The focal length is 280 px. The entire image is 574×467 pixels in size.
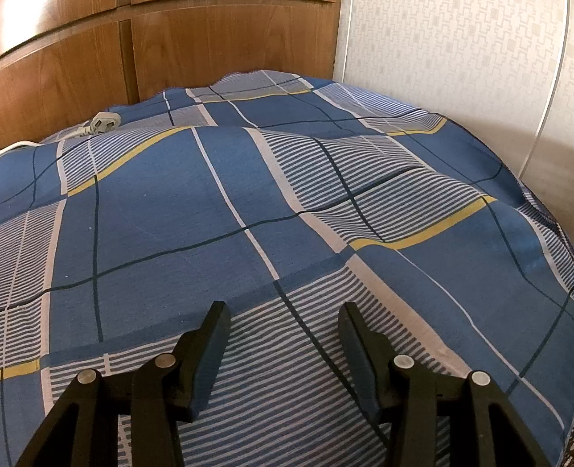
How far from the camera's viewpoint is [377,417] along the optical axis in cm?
6.1

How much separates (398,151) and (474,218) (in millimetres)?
117

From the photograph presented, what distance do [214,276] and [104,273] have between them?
0.065 meters

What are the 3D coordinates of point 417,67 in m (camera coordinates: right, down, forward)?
(0.204, -0.258, 0.334)

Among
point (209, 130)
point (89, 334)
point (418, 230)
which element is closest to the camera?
point (89, 334)

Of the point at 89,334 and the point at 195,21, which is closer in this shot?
the point at 89,334

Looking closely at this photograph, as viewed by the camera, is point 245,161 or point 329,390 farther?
point 245,161

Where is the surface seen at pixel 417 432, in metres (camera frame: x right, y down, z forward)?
(0.031, 0.046, 0.046)

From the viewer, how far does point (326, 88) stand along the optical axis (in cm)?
36.1

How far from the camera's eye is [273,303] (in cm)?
12.4

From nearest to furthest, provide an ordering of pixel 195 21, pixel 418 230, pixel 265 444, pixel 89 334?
1. pixel 265 444
2. pixel 89 334
3. pixel 418 230
4. pixel 195 21

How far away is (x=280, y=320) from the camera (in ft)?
0.385

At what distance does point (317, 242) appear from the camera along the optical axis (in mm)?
151

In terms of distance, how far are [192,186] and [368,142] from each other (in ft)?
0.567

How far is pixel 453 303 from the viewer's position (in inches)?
4.41

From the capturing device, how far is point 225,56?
371 mm

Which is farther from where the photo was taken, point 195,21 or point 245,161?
point 195,21

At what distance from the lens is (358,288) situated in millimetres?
123

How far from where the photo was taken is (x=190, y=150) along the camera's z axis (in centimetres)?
18.2

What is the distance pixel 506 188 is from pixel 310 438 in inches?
11.63

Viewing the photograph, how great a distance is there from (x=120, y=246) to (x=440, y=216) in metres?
0.204

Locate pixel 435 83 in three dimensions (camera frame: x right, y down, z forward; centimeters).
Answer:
(22.1, -22.3, 32.1)

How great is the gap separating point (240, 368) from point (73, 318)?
91 millimetres
